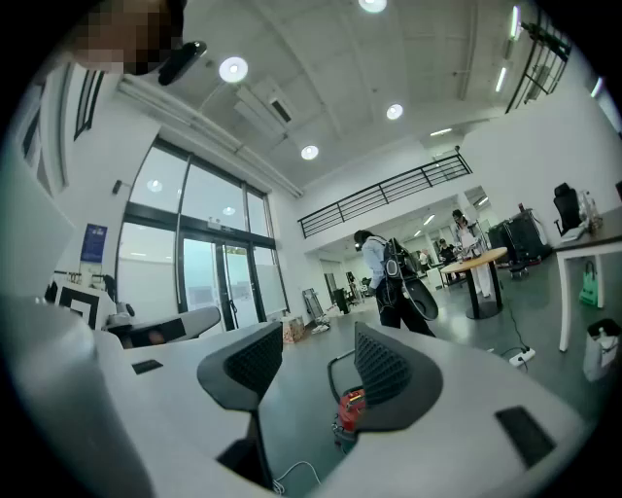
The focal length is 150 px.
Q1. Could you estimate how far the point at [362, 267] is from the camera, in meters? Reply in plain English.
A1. From where the picture was taken, the point at [362, 267] is about 8.069 meters away.

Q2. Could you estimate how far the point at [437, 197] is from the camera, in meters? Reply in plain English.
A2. From where the picture was taken, the point at [437, 197] is about 3.550 meters away.

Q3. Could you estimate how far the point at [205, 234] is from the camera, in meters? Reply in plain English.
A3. From where the picture was taken, the point at [205, 234] is about 2.523 meters away.

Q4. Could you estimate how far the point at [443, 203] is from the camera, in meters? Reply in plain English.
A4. From where the picture was taken, the point at [443, 203] is about 3.804 meters away.

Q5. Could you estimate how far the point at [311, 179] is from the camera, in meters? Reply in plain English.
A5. From where the picture was taken, the point at [311, 179] is about 5.650 meters away.

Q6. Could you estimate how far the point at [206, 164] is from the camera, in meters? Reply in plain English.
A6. From where the picture was taken, the point at [206, 164] is about 2.943 meters away.

